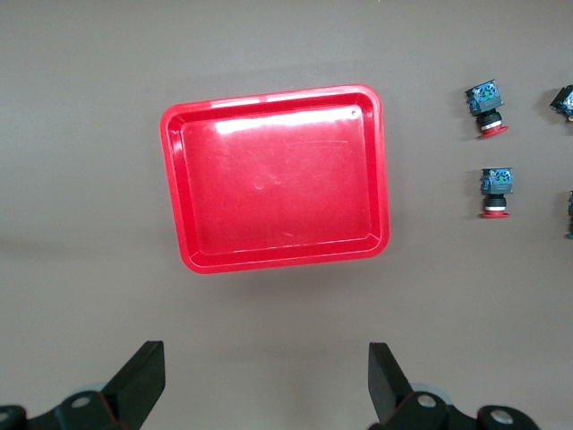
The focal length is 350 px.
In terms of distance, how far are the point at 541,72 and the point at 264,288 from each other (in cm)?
54.9

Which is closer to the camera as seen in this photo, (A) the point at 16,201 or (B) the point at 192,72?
(B) the point at 192,72

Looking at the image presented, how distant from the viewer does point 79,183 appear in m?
0.56

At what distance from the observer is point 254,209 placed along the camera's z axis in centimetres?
56.3

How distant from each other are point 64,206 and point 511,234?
740mm

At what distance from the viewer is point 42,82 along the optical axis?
0.53 m

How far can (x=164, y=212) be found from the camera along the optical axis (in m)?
0.57

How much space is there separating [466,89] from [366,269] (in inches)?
12.69

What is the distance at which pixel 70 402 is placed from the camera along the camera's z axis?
10.3 cm

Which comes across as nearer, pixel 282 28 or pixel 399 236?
pixel 282 28

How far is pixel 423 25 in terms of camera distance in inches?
20.18

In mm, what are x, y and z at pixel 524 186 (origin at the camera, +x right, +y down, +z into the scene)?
(380, -52, 557)

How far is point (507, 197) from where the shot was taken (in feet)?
1.84

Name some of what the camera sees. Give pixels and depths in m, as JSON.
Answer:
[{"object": "red buttons", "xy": [486, 110], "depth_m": 0.512}, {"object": "red tray", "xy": [172, 179], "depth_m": 0.529}]

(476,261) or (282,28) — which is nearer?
(282,28)

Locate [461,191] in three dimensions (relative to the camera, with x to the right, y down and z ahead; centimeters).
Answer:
(27.8, -4.5, 55.8)

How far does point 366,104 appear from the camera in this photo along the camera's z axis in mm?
517

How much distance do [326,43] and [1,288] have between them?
2.210 ft
